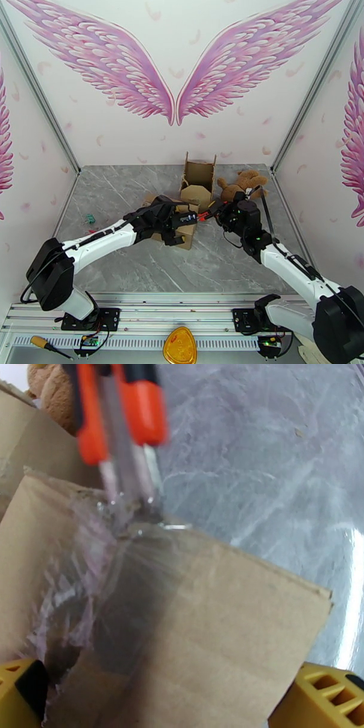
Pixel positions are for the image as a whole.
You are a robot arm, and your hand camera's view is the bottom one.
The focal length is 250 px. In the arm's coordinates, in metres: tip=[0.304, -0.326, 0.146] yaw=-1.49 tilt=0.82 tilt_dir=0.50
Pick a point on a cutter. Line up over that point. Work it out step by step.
Cutter: pixel (123, 405)
Spot straight below the gripper: (162, 675)
Gap right in the image ≈ 0.008 m (as if seen from straight overhead; perspective puts the point's pixel left of the landing spot)
Gap up in the image ≈ 0.081 m
Image right, in the arm's axes = (cos(yaw), sin(yaw)) = (cos(-1.49), sin(-1.49)) = (0.081, -0.997)
Image up, in the arm's axes = (-sin(yaw), cos(yaw)) = (0.997, 0.081)
Move = gap right × image right + gap up × image up = 0.008 × (0.081, -0.997) + 0.081 × (0.997, 0.081) = (0.081, -0.001) m
New position = tip + move = (0.304, -0.326) + (0.081, -0.001) = (0.385, -0.327) m
Distance to move = √(0.081² + (-0.001)²) = 0.081 m
Lined up already (within 0.02 m)? 0.081 ≥ 0.02, so no
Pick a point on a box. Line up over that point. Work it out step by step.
Box: pixel (209, 621)
Spot straight below the gripper: (162, 675)
Gap right in the image ≈ 0.023 m
Gap up in the image ≈ 0.022 m
Image right, in the arm's axes = (cos(yaw), sin(yaw)) = (cos(-1.49), sin(-1.49)) = (0.081, -0.997)
Image up, in the arm's axes = (-sin(yaw), cos(yaw)) = (0.997, 0.081)
Move = gap right × image right + gap up × image up = 0.023 × (0.081, -0.997) + 0.022 × (0.997, 0.081) = (0.024, -0.021) m
New position = tip + move = (0.304, -0.326) + (0.024, -0.021) = (0.328, -0.347) m
Distance to move = √(0.024² + (-0.021)²) = 0.032 m
Lined up already (within 0.02 m)? 0.032 ≥ 0.02, so no
